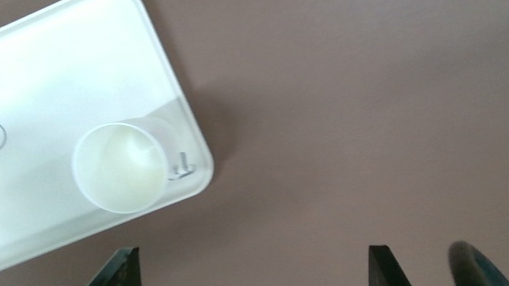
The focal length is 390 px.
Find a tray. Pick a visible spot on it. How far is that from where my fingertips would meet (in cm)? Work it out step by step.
Where the fingertips would meet: pixel (254, 252), depth ≈ 16.4 cm
Tray: pixel (80, 65), depth ≈ 37.4 cm
Ahead = object depth − fingertip depth = 37.4 − 16.4 = 21.0 cm
Right of the fingertips ≈ -18.3 cm
Down from the fingertips ≈ -10.5 cm
Distance = √(ahead² + right² + down²) = √(21.0² + (-18.3)² + (-10.5)²) = 29.8 cm
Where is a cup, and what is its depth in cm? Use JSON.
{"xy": [120, 157], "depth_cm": 39.1}
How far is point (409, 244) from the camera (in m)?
0.40
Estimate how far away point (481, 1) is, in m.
0.36
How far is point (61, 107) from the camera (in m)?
0.38
